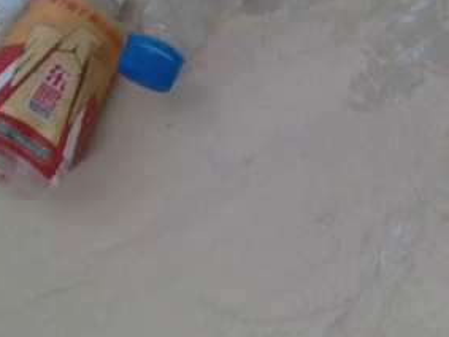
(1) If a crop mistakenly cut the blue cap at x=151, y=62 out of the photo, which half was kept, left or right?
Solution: right
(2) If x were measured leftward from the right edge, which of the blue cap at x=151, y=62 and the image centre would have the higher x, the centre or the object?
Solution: the object
